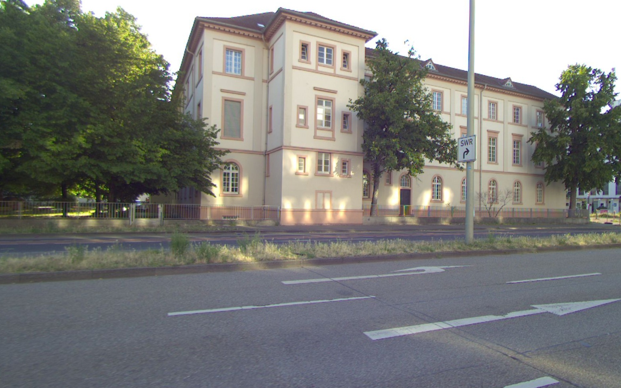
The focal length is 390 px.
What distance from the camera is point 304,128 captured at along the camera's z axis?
25468 mm

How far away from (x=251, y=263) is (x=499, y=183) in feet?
119

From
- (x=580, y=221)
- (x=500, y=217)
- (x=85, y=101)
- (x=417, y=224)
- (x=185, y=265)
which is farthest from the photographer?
(x=580, y=221)

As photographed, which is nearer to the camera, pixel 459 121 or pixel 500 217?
pixel 500 217

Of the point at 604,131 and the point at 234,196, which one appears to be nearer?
the point at 234,196

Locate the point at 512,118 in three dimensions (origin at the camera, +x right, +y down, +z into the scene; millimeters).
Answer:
(21067, -7529, 39448)

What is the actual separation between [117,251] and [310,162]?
18.0 m

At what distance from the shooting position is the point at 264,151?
28.1 metres

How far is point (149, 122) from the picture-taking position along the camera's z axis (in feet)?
75.1

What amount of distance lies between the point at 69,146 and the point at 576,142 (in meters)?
41.3

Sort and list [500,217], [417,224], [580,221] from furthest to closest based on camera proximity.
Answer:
[580,221] → [500,217] → [417,224]

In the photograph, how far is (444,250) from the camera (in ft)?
34.4

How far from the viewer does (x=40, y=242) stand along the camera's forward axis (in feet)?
43.3

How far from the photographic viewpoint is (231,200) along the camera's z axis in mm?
27346

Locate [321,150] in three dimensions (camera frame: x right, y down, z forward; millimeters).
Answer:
(761, -2761, 26035)

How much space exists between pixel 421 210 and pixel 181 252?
2864cm

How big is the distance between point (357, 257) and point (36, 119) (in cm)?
1734

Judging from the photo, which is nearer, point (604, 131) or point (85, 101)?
point (85, 101)

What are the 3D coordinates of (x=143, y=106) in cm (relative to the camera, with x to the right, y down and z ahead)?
(-840, -429, 2063)

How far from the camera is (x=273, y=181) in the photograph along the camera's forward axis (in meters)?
26.0

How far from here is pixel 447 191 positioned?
117 ft

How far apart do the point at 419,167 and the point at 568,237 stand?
1653 cm

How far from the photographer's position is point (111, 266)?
289 inches
